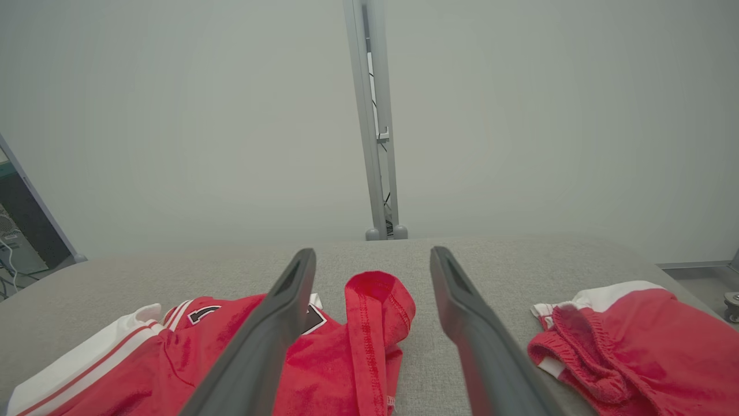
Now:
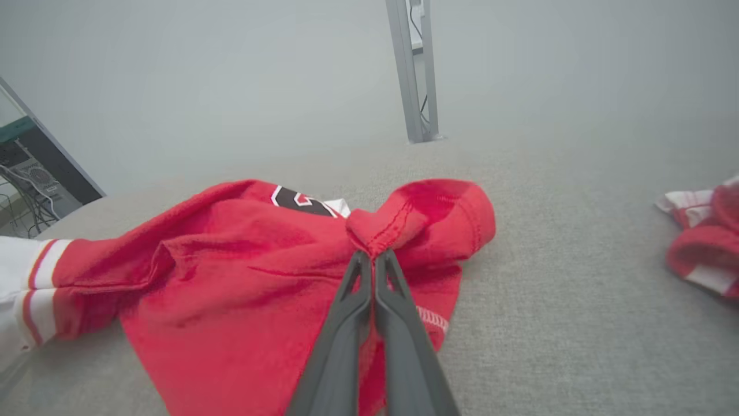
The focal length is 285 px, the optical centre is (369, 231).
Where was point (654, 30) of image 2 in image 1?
[558, 162]
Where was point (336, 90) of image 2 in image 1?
[315, 183]
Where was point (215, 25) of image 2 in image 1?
[218, 124]
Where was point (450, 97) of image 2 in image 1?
[408, 197]
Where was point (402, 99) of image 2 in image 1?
[369, 195]
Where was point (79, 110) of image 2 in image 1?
[71, 173]
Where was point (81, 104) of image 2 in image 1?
[74, 168]
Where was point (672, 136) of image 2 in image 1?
[554, 255]
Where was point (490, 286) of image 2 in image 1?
[416, 368]
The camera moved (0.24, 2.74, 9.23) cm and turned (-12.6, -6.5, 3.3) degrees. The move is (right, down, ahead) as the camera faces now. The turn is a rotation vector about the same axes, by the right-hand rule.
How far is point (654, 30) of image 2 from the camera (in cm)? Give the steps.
In image 1: (558, 162)
Lens distortion: too large to triangulate
Depth by eye ≈ 46.4 cm
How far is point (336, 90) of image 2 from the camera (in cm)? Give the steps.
In image 1: (315, 183)
Lens distortion: small
Corrected for the turn = (315, 183) rotated by (12.6, 6.5, -3.3) degrees = (341, 119)
Parallax in y = 119 − 90 = 29 px
Pixels from centre = 119 − 231 = -112 px
Depth = (focal length × move down − pixels from centre × move ahead) / parallax = (285 × 2.74 − (-112) × 9.23) / 29 = (780.9 − (-1033.76)) / 29 = 1814.66 / 29 = 62.6 cm
